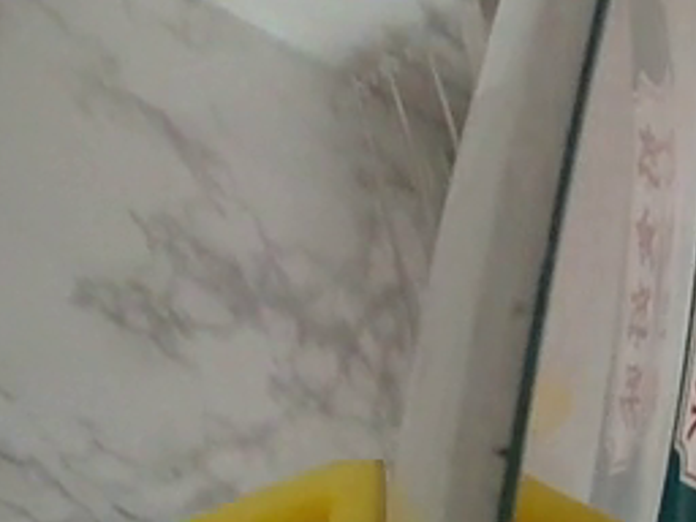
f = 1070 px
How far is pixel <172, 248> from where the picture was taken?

17.9 in

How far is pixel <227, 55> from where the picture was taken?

21.2 in

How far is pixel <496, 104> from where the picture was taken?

2.5 in

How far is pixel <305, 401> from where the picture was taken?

19.8 in

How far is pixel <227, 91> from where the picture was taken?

20.8 in

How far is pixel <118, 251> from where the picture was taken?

16.7 in

